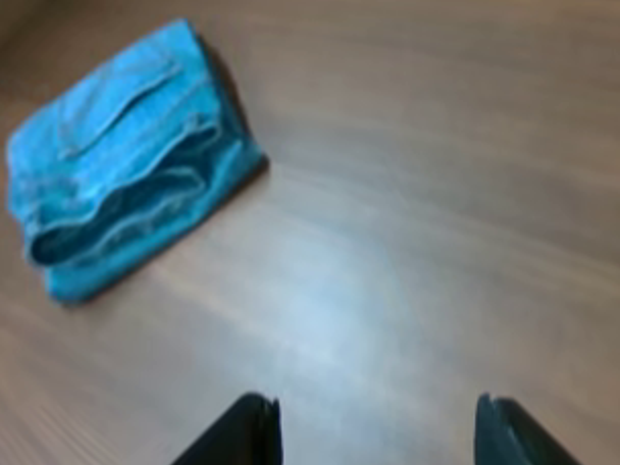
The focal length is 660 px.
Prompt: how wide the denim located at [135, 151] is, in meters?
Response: 0.201 m

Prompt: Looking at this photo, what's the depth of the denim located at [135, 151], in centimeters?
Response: 57.5 cm

